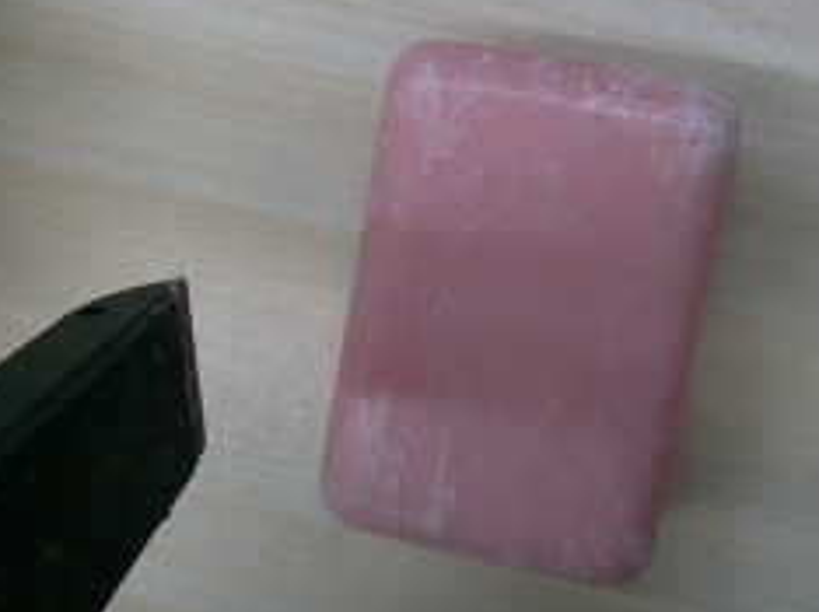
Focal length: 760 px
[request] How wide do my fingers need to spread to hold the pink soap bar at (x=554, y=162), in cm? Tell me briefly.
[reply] I'd estimate 5.0 centimeters.
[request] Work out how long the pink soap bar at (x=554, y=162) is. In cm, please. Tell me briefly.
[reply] Looks like 7.4 centimeters.
